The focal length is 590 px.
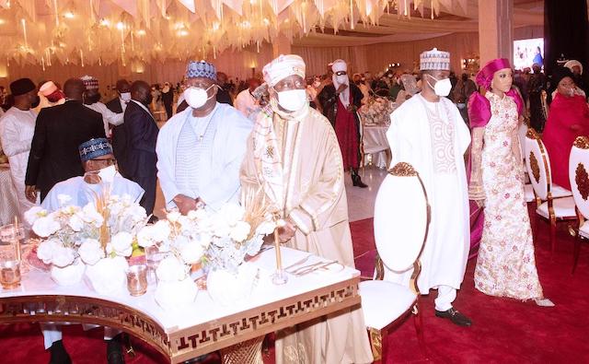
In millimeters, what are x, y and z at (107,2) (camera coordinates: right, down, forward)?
(-3558, -3409, 11211)

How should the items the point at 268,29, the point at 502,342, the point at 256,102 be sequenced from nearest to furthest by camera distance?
the point at 502,342 → the point at 256,102 → the point at 268,29

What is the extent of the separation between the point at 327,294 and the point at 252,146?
105 cm

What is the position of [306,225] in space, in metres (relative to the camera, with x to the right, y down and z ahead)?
(0.05, 0.19, 2.61)

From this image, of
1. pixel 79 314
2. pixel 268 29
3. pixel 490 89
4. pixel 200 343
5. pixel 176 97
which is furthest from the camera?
pixel 176 97

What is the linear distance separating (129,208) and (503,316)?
8.18 ft

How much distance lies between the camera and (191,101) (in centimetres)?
317

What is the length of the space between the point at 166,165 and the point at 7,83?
21.2 meters

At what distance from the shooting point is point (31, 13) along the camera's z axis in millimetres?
6863

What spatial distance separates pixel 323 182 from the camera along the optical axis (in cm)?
270

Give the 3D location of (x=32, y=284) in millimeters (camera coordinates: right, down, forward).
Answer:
(-1027, 401, 2314)

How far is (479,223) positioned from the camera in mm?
4543

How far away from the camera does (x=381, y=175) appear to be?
9.36 meters

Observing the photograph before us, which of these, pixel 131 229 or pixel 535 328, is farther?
pixel 535 328

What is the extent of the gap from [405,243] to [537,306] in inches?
58.1

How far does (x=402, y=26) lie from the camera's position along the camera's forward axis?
1789 cm

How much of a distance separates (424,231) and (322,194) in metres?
0.58

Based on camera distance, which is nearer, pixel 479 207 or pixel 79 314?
pixel 79 314

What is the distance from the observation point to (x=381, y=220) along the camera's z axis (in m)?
2.98

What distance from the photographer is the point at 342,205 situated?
275cm

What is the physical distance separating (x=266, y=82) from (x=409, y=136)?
1.14m

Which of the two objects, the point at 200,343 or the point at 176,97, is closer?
the point at 200,343

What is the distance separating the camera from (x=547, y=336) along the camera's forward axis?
133 inches
